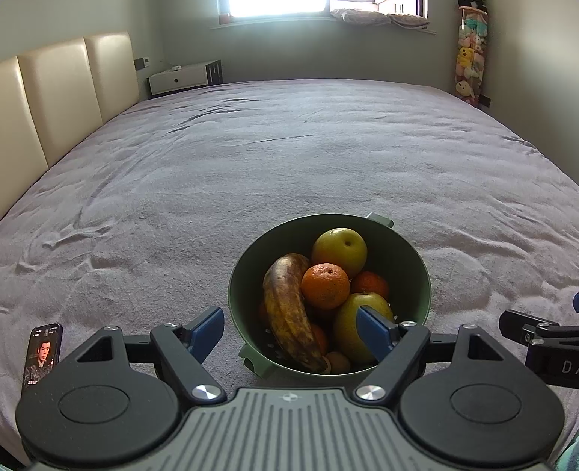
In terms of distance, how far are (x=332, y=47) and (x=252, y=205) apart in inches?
80.17

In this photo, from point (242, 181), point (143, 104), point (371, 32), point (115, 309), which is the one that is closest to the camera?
point (115, 309)

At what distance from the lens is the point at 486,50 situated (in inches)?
61.84

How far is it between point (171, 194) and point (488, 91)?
2617 mm

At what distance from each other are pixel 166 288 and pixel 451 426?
36.8 cm

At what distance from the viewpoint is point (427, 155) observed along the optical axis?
0.621 meters

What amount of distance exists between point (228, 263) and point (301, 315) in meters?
0.173

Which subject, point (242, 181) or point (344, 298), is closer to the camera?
point (344, 298)

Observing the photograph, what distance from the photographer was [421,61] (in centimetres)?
187.0

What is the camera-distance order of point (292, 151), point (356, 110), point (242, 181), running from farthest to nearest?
point (356, 110) → point (292, 151) → point (242, 181)

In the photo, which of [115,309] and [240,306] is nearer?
[240,306]

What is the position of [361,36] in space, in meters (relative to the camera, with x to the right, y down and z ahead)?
(0.576, -1.601, 1.786)

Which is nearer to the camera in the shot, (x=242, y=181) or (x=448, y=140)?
(x=242, y=181)

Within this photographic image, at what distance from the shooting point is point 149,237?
1.422 feet

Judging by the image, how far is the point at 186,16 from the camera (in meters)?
1.667

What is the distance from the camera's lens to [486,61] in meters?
1.645

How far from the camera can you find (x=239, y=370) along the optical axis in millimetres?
265

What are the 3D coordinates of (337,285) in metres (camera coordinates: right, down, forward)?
(0.045, 0.047, 0.257)

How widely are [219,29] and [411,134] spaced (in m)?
1.959

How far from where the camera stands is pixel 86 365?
62mm

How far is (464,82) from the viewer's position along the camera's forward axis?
1837 mm

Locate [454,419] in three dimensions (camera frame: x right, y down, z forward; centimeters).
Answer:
(3.8, 4.2, 4.6)

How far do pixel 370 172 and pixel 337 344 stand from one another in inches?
15.74
